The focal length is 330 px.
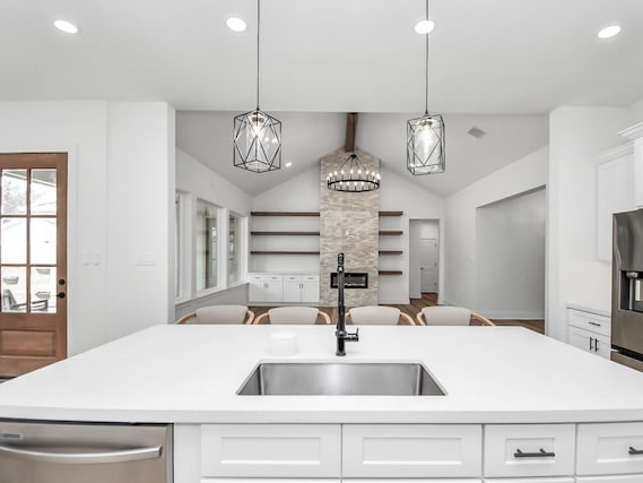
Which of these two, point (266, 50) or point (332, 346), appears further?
point (266, 50)

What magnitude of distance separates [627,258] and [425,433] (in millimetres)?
1982

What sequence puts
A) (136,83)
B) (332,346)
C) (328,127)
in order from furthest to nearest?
(328,127) → (136,83) → (332,346)

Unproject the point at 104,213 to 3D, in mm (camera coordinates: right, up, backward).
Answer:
(-2019, 263, -3190)

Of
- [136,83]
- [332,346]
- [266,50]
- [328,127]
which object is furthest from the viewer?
[328,127]

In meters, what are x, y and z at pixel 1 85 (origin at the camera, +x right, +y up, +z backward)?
(-2.74, 1.34, -2.97)

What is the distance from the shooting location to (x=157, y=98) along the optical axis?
10.3ft

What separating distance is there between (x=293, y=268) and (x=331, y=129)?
137 inches

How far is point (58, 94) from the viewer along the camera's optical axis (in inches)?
122

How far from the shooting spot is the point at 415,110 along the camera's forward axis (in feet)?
10.5

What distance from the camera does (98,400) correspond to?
3.46 ft

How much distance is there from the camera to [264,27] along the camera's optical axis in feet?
7.12

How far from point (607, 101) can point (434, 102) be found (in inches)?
61.4

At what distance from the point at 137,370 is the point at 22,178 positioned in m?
3.08

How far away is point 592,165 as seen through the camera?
3.01m

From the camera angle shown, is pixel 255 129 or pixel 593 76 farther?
pixel 593 76

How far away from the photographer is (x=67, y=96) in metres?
3.13

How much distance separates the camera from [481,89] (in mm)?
2816

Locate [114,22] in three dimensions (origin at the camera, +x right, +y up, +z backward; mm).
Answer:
(-1326, 1410, -2195)

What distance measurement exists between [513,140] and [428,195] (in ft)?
11.9

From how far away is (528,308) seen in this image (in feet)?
20.4

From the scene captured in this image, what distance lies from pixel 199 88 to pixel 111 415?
8.92ft
